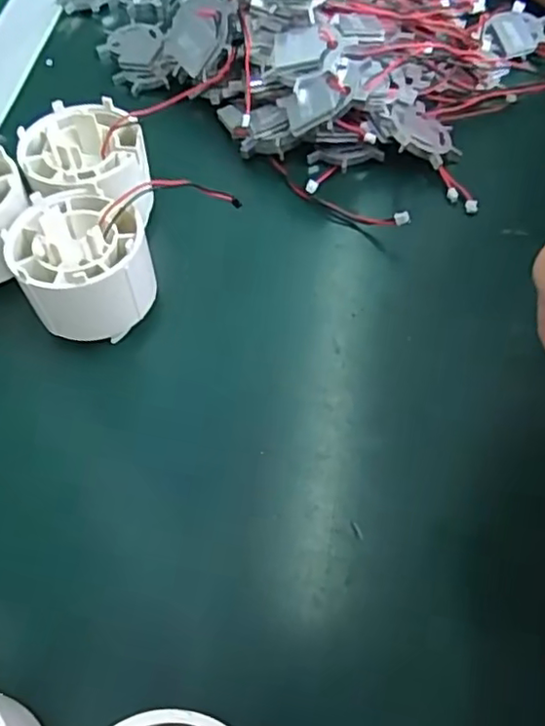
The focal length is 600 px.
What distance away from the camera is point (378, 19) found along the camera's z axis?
1.028ft

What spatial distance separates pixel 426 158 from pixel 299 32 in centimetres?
8.0

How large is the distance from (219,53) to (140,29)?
0.323ft

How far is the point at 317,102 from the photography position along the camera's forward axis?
0.28 meters

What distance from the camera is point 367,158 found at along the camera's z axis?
30.0 cm

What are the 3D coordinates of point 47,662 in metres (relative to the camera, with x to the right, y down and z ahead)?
(-0.075, 0.099, 0.180)

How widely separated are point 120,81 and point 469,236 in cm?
21.3

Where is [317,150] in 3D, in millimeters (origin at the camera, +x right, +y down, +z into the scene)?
(20, -97, 304)

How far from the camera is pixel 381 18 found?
31.4cm

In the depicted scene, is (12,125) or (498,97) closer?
(498,97)

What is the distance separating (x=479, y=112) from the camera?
1.037 ft

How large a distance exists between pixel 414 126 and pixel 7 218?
18.7 cm

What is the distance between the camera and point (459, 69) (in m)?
0.32

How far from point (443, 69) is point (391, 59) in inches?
1.47

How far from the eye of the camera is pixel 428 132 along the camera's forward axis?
301mm

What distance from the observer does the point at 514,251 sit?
0.27 metres

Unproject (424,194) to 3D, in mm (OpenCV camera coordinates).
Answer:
(68, -73, 291)

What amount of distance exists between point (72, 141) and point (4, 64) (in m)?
0.14

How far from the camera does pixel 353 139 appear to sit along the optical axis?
30.0 centimetres
